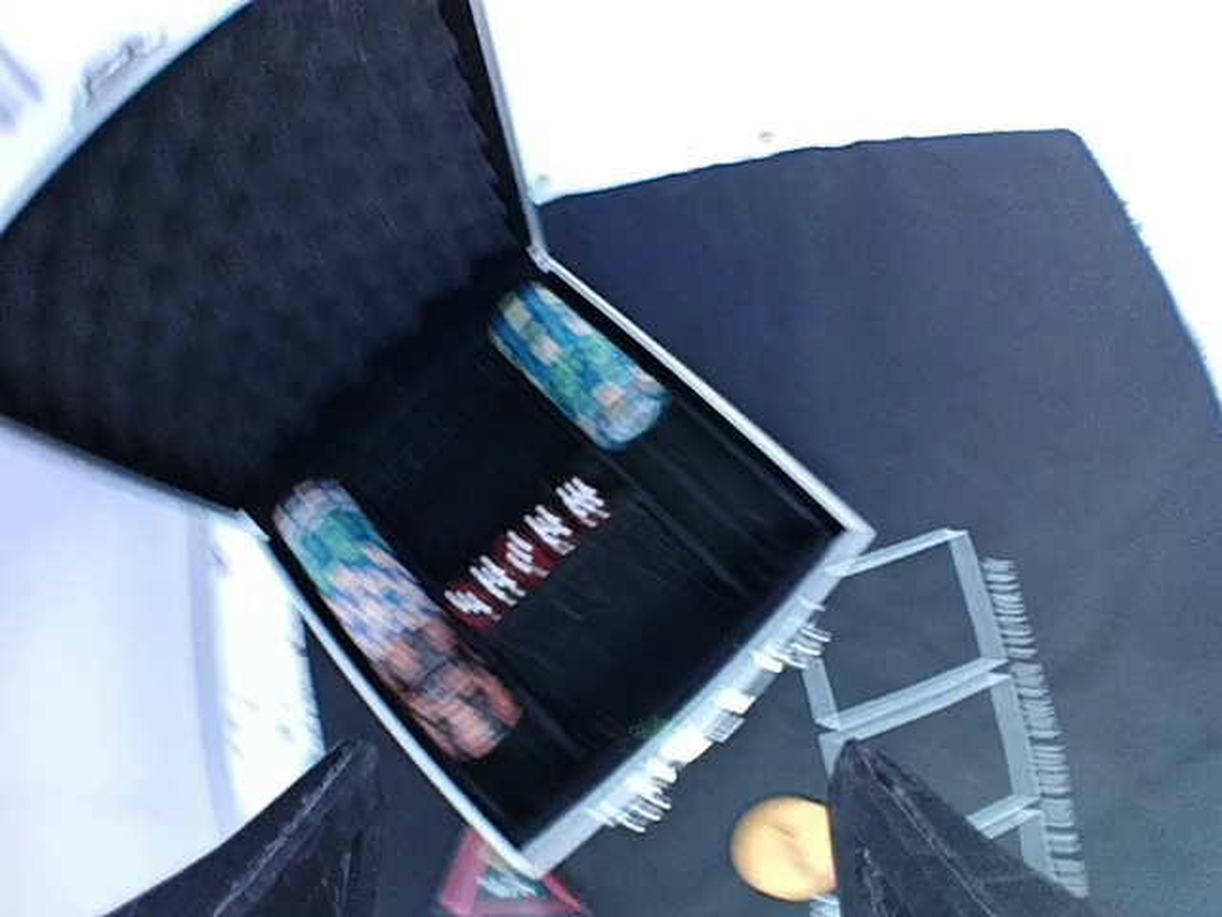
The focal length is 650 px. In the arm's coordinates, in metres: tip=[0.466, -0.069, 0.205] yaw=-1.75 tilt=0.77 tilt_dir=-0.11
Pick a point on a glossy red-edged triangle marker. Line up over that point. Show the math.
Glossy red-edged triangle marker: pixel (485, 887)
Spot straight below the gripper: (639, 702)
Offset right in the picture ≈ -0.073 m
Offset up in the picture ≈ -0.093 m
Picture right, in the arm's axes = (cos(yaw), sin(yaw)) = (cos(-1.75), sin(-1.75)) = (-0.178, -0.984)
Picture up, in the arm's axes = (-sin(yaw), cos(yaw)) = (0.984, -0.178)
Move = offset right × picture right + offset up × picture up = -0.073 × (-0.178, -0.984) + (-0.093) × (0.984, -0.178) = (-0.079, 0.088) m
Target = tip + move = (0.466, -0.069) + (-0.079, 0.088) = (0.387, 0.019) m
Length of the move = √((-0.079)² + 0.088²) = 0.118 m
Lined up before moving (within 0.02 m)? 0.118 ≥ 0.02, so no
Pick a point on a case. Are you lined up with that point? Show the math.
Case: pixel (256, 277)
Spot straight below the gripper: (639, 702)
Offset right in the picture ≈ -0.127 m
Offset up in the picture ≈ 0.142 m
Picture right, in the arm's axes = (cos(yaw), sin(yaw)) = (cos(-1.75), sin(-1.75)) = (-0.178, -0.984)
Picture up, in the arm's axes = (-sin(yaw), cos(yaw)) = (0.984, -0.178)
Move = offset right × picture right + offset up × picture up = -0.127 × (-0.178, -0.984) + 0.142 × (0.984, -0.178) = (0.162, 0.100) m
Target = tip + move = (0.466, -0.069) + (0.162, 0.100) = (0.628, 0.031) m
Length of the move = √(0.162² + 0.100²) = 0.190 m
Lined up (within 0.02 m)? 0.190 ≥ 0.02, so no
